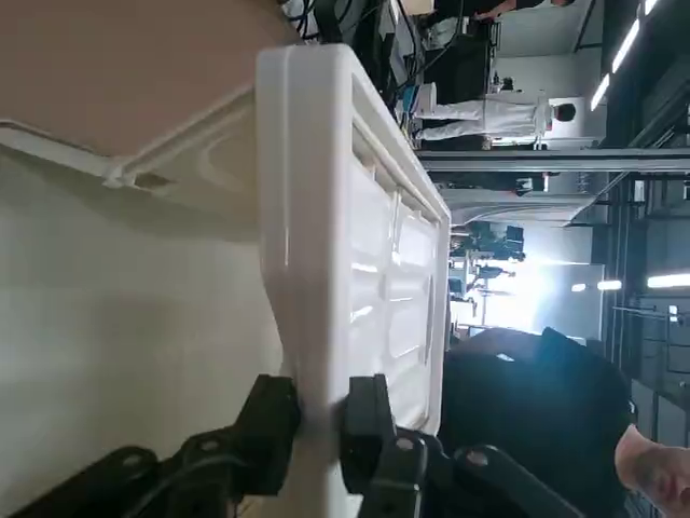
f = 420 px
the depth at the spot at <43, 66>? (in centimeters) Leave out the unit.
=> 26.5
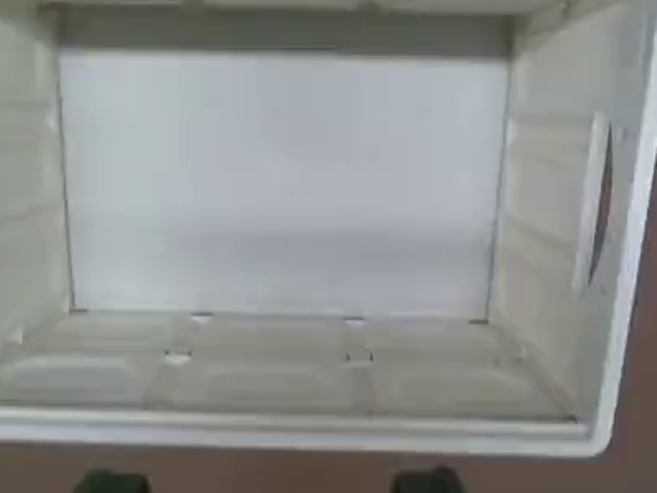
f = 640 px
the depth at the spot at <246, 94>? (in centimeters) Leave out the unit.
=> 51.6
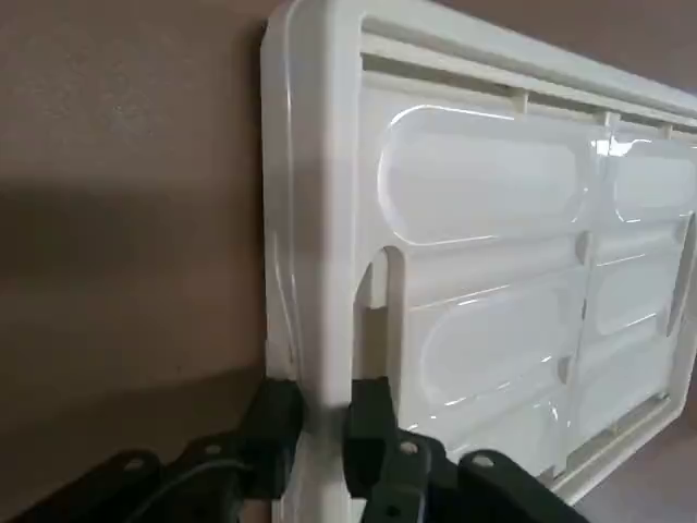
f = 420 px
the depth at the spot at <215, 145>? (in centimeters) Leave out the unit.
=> 15.3
